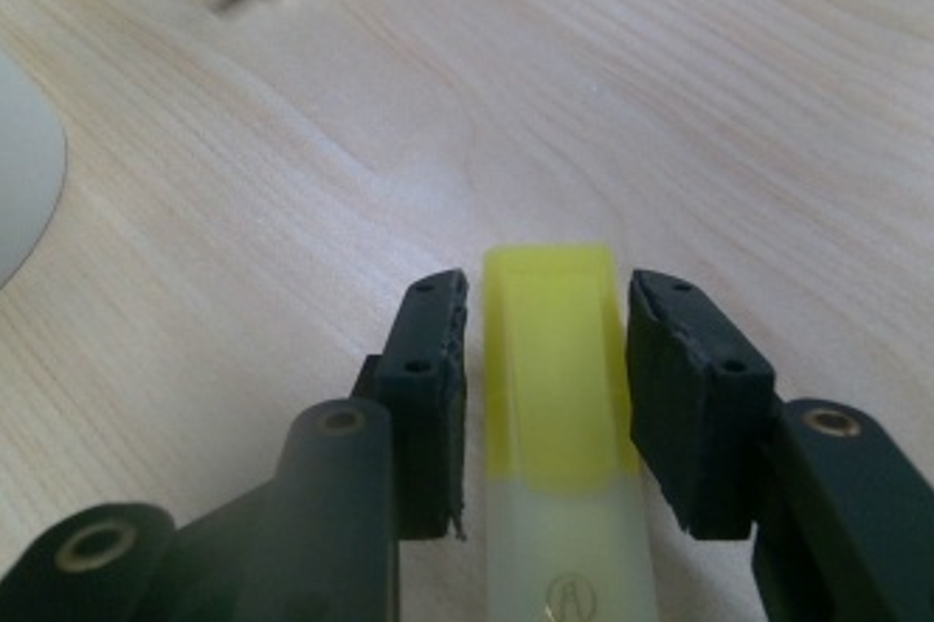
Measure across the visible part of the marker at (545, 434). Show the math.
Physical span ~ 2.0 cm
Edges: (485, 434), (628, 434)
Apparent span = 628 - 485 = 143 px
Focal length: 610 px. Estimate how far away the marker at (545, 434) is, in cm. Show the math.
Distance = focal length * physical span / apparent span = 610 * 2.0 / 143 = 8.5 cm
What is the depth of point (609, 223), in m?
0.126
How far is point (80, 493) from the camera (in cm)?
10.6
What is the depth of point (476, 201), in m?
0.129
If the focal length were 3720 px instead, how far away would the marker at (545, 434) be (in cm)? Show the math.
Distance = focal length * physical span / apparent span = 3720 * 2.0 / 143 = 52.0 cm
